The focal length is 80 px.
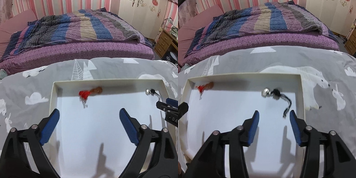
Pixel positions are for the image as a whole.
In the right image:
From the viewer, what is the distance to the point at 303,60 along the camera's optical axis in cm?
19.4

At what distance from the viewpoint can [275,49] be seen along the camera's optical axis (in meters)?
0.218

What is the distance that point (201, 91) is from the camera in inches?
7.53

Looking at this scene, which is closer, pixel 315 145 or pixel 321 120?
pixel 315 145

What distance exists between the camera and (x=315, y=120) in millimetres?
139

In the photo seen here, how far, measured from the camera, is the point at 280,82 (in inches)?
6.54

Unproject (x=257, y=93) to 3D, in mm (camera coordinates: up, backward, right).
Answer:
(-9, -173, -19)

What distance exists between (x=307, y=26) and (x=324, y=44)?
24.9 cm

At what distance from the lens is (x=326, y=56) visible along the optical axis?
195 millimetres

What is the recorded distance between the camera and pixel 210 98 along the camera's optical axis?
18.2 cm

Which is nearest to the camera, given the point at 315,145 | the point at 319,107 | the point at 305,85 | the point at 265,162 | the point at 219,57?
the point at 315,145

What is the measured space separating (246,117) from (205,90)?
0.149 m

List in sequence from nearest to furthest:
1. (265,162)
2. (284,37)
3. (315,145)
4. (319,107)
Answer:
(315,145) < (265,162) < (319,107) < (284,37)

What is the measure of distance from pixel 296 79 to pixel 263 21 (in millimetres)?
929

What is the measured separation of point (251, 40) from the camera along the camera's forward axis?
686 mm

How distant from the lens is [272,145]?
0.132 m

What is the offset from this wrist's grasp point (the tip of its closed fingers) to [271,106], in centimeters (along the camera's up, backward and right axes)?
(0.5, -3.3, -0.4)

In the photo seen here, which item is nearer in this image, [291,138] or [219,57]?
[291,138]

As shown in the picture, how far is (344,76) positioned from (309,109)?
0.525 ft

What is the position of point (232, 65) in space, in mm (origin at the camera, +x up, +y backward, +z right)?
(64, -212, -95)

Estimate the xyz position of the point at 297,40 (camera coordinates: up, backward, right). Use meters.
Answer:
(0.436, -0.636, 0.265)

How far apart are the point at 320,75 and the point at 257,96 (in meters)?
0.157

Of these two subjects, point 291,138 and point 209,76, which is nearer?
point 291,138

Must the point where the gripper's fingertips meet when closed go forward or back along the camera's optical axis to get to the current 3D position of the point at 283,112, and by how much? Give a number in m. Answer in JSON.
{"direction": "forward", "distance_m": 0.025}

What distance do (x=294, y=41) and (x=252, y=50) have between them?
595 millimetres

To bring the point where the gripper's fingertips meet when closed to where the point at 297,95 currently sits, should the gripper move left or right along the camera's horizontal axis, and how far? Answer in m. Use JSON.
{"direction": "right", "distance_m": 0.049}

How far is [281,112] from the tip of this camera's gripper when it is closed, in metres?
0.031
